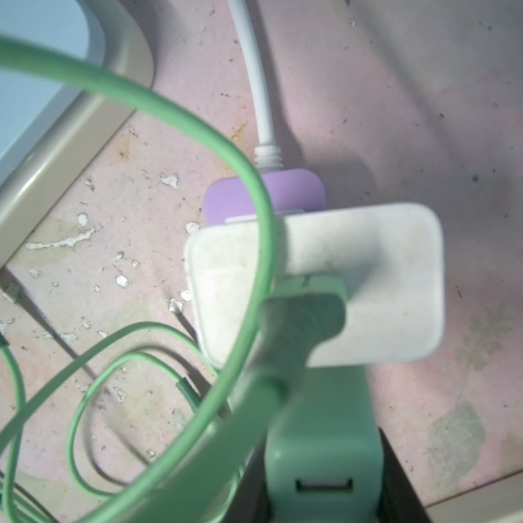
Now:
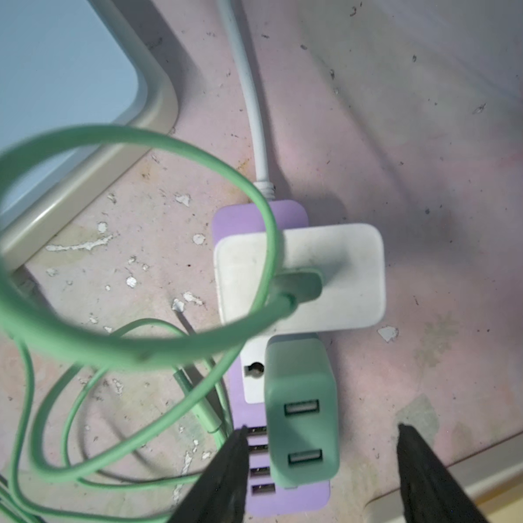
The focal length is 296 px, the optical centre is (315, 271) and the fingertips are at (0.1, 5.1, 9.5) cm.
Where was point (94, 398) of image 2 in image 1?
[97, 407]
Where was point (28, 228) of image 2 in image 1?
out of view
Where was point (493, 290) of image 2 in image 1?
out of view
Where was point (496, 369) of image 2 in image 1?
out of view
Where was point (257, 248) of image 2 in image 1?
[246, 245]
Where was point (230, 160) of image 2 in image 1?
[222, 127]
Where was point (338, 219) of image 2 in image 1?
[361, 196]
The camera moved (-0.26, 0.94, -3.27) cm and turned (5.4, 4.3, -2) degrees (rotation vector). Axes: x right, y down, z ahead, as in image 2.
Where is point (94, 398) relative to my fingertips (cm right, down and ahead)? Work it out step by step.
Match in image 1: (97, 407)
Lens distortion: small
Without the rotation = (97, 407) rotated by (-5.4, -4.3, 2) degrees = (42, 443)
Parallax in x = 42 - 94 = -52 px
Pixels from centre = 42 - 315 = -273 px
Depth = (focal length * move right - pixels from centre * move ahead) / parallax = (296 * (-0.26) - (-273) * (-3.27)) / (-52) = (-76.96 - 892.71) / (-52) = -969.67 / (-52) = 18.6 cm
Right of the camera ≈ -13.9 cm
Down from the camera ≈ 7.5 cm
Offset = (right, down, depth) - fingertips = (-13.9, 7.5, 18.6) - (0.1, 5.1, 9.5) = (-14.0, 2.4, 9.1) cm
Between the fingers? no
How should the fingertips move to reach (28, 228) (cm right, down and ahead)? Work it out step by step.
Match in image 1: out of view, so can't triangulate
Depth by eye ≈ 15.5 cm
Right of the camera ≈ -15.1 cm
Down from the camera ≈ -2.1 cm
Offset = (right, down, depth) - fingertips = (-15.1, -2.1, 15.5) - (0.1, 5.1, 9.5) = (-15.2, -7.2, 6.0) cm
Between the fingers? no
